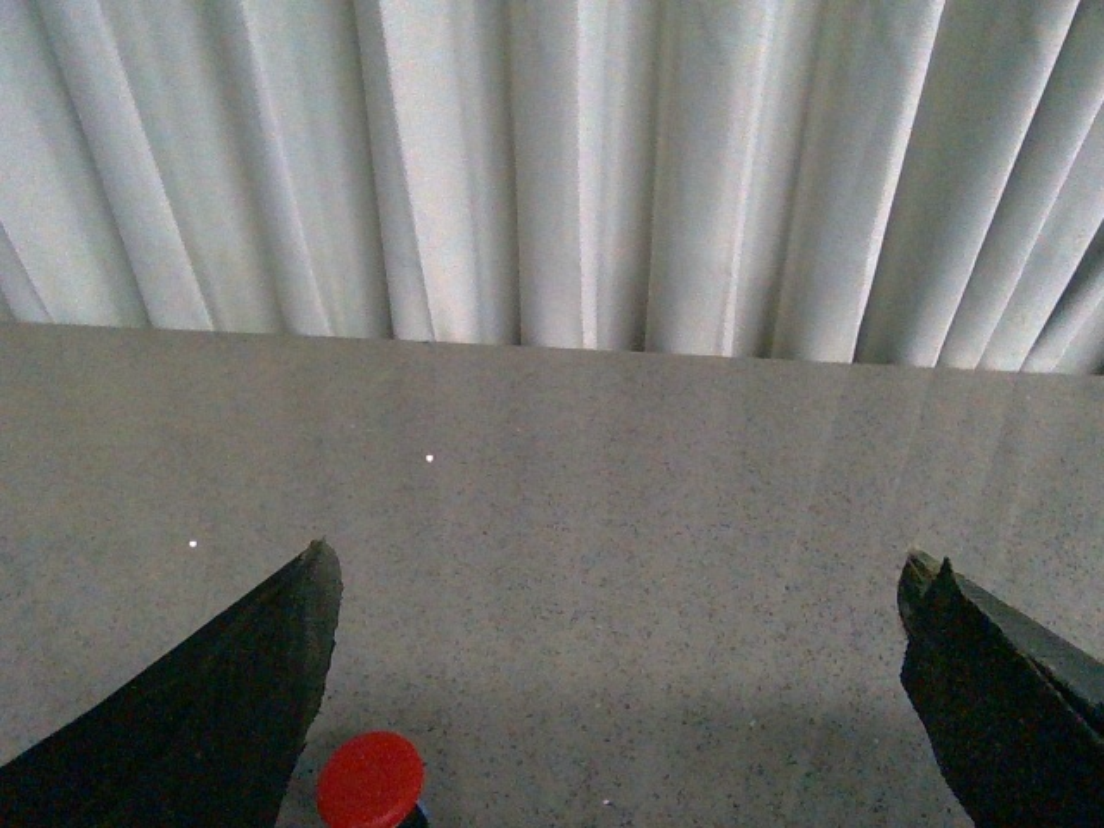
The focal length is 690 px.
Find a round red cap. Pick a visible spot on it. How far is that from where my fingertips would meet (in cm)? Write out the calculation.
Where the fingertips would meet: pixel (611, 569), depth ≈ 10.2 cm
Round red cap: pixel (371, 782), depth ≈ 24.7 cm
Ahead = object depth - fingertip depth = 24.7 - 10.2 = 14.5 cm
Right of the fingertips ≈ -7.4 cm
Down from the fingertips ≈ 10.8 cm
Distance = √(ahead² + right² + down²) = √(14.5² + (-7.4)² + 10.8²) = 19.5 cm
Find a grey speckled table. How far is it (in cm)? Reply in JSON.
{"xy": [604, 468], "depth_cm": 54.1}
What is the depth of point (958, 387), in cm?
66.1
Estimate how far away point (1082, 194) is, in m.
0.57
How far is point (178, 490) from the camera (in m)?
0.52
